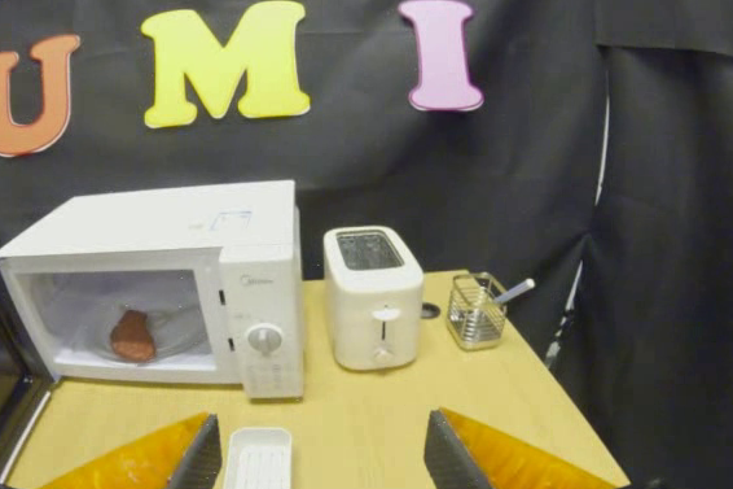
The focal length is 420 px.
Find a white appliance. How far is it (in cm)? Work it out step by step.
Location: (373, 273)
Endpoints: (328, 301), (421, 294)
Size in pixels = sqrt((421 - 328)^2 + (301 - 294)^2) = 93 px
Real size ≈ 12.4 cm
Distance = focal length * real size / size in pixels = 420 * 12.4 / 93 = 56.0 cm
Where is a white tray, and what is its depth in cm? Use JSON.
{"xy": [258, 445], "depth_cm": 43.8}
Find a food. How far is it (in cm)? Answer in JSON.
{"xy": [131, 337], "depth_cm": 56.3}
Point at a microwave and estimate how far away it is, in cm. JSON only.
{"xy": [143, 286], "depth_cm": 68.1}
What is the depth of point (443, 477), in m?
0.114
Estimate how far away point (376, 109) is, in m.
0.813
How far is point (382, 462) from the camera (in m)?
0.420
